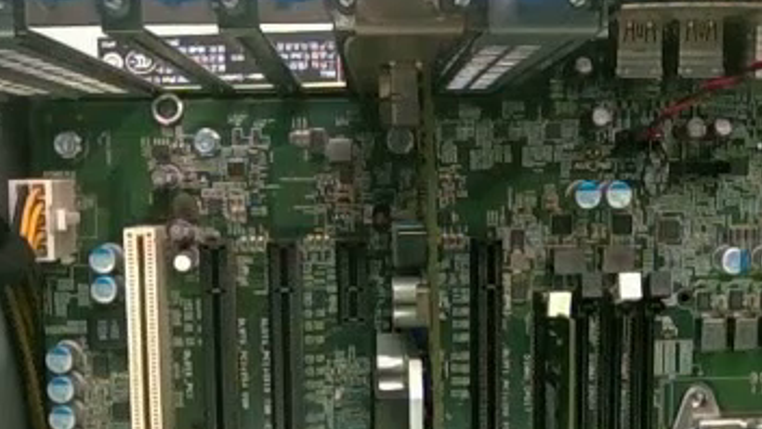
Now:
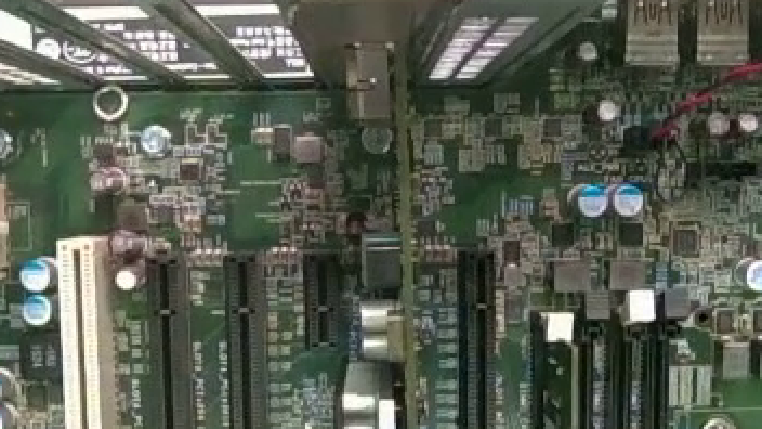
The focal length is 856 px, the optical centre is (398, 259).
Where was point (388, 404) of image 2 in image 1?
[416, 363]
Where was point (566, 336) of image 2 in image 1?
[564, 312]
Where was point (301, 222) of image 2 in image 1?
[333, 213]
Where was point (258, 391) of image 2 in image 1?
[296, 361]
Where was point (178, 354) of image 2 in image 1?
[226, 328]
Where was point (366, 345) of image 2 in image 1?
[397, 315]
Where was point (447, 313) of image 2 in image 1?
[460, 293]
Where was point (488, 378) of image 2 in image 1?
[496, 350]
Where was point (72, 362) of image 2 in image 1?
[135, 334]
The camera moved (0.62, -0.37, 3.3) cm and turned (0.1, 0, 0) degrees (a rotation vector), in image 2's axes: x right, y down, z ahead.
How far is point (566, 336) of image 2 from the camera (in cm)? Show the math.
In image 1: (564, 312)
Lens distortion: small
With the camera's turn undone = (564, 312) rotated by (-0.1, 0, 0) degrees = (564, 313)
Parallax in y = 313 - 336 = -23 px
Pixels from centre = 313 - 259 = 54 px
Depth = (focal length * move down - pixels from centre * move ahead) / parallax = (856 * (-0.37) - 54 * 3.3) / (-23) = (-316.72 - 178.2) / (-23) = -494.92 / (-23) = 21.5 cm
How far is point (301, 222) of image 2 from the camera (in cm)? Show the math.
In image 1: (333, 213)
Lens distortion: small
With the camera's turn undone = (333, 213) rotated by (-0.1, 0, 0) degrees = (333, 214)
Parallax in x = 333 - 301 = 32 px
Pixels from centre = 333 - 398 = -65 px
Depth = (focal length * move right - pixels from centre * move ahead) / parallax = (856 * 0.62 - (-65) * 3.3) / 32 = (530.72 - (-214.5)) / 32 = 745.22 / 32 = 23.3 cm
